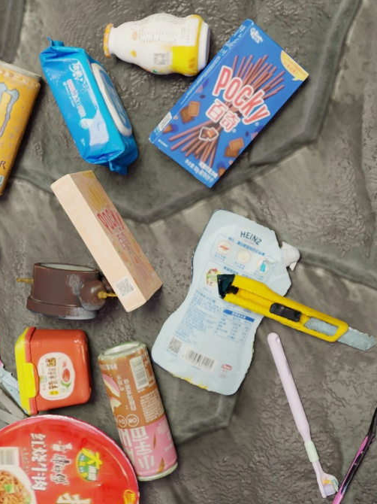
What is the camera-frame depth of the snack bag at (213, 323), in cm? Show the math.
Opposite edges: (261, 224), (188, 382)
Actual size across the view ≈ 19.1 cm
Size in the image = √((261 − 188)² + (382 − 224)²) = 174 px
Focal length ≈ 690 px
Depth = focal length × actual size ÷ size in the image = 690 × 19.1 ÷ 174 = 75.7 cm
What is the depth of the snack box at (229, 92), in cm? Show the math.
Opposite edges: (278, 45), (177, 163)
Actual size across the view ≈ 16.3 cm
Size in the image = √((278 − 177)² + (163 − 45)²) = 155 px
Depth = focal length × actual size ÷ size in the image = 690 × 16.3 ÷ 155 = 72.6 cm
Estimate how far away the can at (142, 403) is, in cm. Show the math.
Opposite edges: (119, 344), (158, 478)
Actual size across the view ≈ 15.8 cm
Size in the image = √((158 − 119)² + (478 − 344)²) = 140 px
Depth = focal length × actual size ÷ size in the image = 690 × 15.8 ÷ 140 = 77.9 cm
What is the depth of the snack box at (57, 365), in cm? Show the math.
Opposite edges: (33, 326), (33, 415)
Actual size across the view ≈ 10.2 cm
Size in the image = 415 − 326 = 89 px
Depth = focal length × actual size ÷ size in the image = 690 × 10.2 ÷ 89 = 79.1 cm
